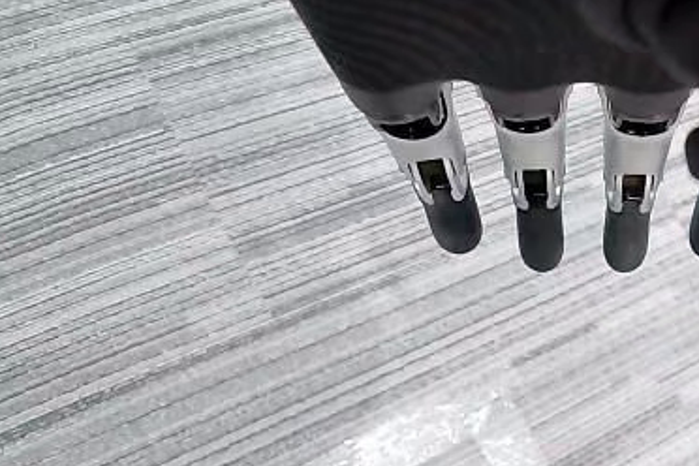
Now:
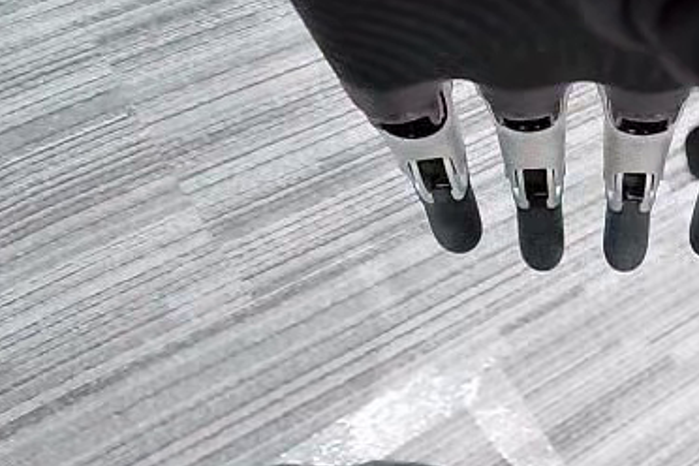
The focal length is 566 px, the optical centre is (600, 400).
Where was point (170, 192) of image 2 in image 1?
[199, 208]
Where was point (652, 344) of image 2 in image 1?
[661, 384]
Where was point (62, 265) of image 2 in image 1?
[87, 273]
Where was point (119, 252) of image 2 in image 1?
[144, 264]
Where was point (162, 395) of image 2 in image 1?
[174, 407]
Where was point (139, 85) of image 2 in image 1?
[177, 102]
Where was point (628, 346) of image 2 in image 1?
[637, 384]
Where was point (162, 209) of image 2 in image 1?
[190, 224]
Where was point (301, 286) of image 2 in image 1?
[321, 307]
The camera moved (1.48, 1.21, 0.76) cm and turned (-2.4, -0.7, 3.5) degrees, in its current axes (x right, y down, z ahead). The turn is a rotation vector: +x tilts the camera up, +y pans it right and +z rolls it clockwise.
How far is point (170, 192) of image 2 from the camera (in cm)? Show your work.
Match in image 1: (199, 208)
Lens distortion: small
Without the rotation = (199, 208) rotated by (2.4, 0.7, -3.5) degrees = (192, 208)
Disparity in x = 192 - 170 = 22 px
Pixels from centre = 192 - 600 = -408 px
Depth = (focal length × move right - pixels from centre × move ahead) / disparity = (566 × 1.48 - (-408) × 0.76) / 22 = (837.68 - (-310.08)) / 22 = 1147.76 / 22 = 52.2 cm
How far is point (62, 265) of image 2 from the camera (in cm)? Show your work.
Match in image 1: (87, 273)
Lens distortion: small
Without the rotation = (87, 273) rotated by (2.4, 0.7, -3.5) degrees = (87, 281)
Disparity in x = 87 - 62 = 25 px
Pixels from centre = 87 - 600 = -513 px
Depth = (focal length × move right - pixels from centre × move ahead) / disparity = (566 × 1.48 - (-513) × 0.76) / 25 = (837.68 - (-389.88)) / 25 = 1227.56 / 25 = 49.1 cm
